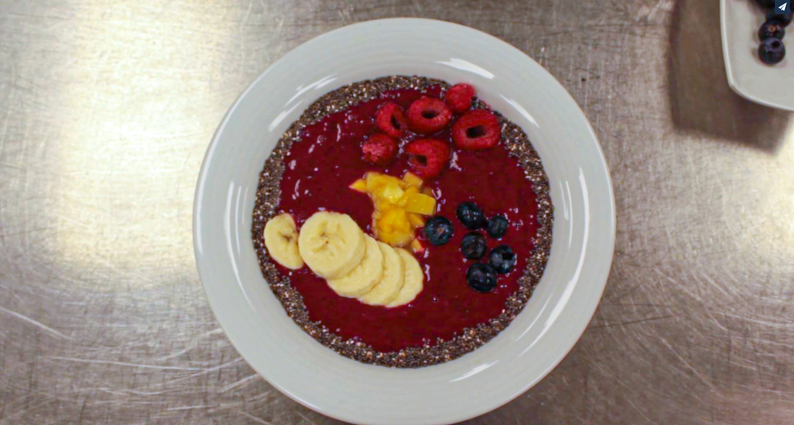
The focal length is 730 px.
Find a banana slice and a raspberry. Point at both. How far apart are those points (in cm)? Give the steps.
Banana slice: at (331, 244), depth ≈ 36.3 cm
Raspberry: at (476, 130), depth ≈ 38.0 cm
Offset across the image ≈ 9.5 cm
Depth offset = 38.0 − 36.3 = 1.7 cm
Total distance = √(offset across the image² + depth offset²) = √(9.5² + 1.7²) = 9.7 cm
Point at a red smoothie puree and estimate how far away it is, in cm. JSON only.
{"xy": [438, 263], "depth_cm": 37.9}
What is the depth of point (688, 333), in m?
0.41
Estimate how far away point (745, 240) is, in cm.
41.6
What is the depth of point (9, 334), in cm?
41.1
